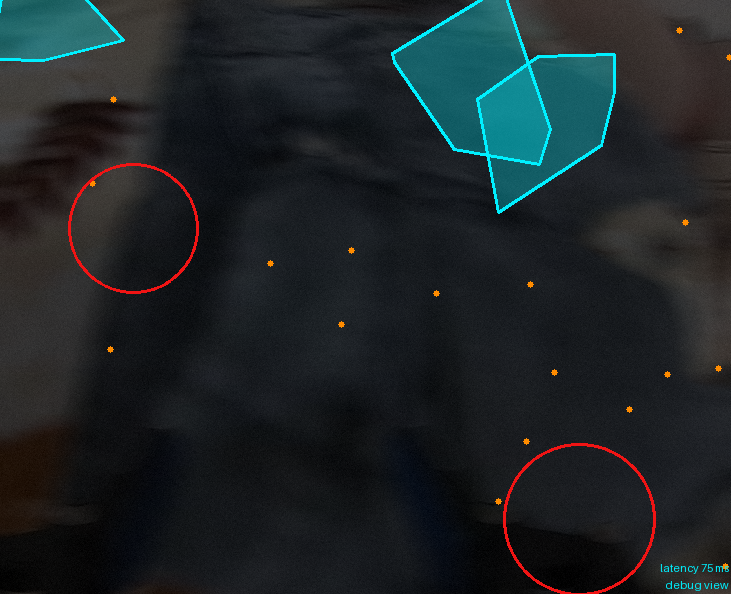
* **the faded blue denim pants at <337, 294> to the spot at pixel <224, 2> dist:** 0.225 metres
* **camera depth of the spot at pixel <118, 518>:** 0.059 metres
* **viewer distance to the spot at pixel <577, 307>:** 0.208 metres
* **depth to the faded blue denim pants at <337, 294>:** 0.149 metres
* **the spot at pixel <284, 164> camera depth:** 0.162 metres
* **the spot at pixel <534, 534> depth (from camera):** 0.067 metres
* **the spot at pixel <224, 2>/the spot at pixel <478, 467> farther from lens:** The spot at pixel <224, 2>
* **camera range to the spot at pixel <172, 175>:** 0.155 metres
